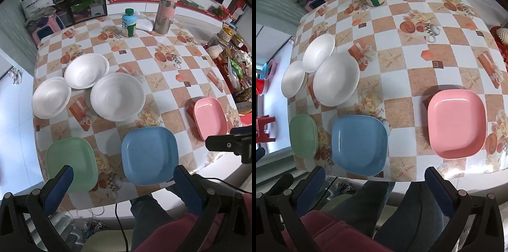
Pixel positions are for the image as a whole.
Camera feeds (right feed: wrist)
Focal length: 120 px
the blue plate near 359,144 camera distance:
287 millimetres
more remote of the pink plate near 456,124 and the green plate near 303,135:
the green plate
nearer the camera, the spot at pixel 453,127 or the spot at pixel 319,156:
the spot at pixel 453,127
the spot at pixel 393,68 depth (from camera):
262 millimetres
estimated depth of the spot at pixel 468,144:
223 millimetres
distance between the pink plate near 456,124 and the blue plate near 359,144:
236 millimetres
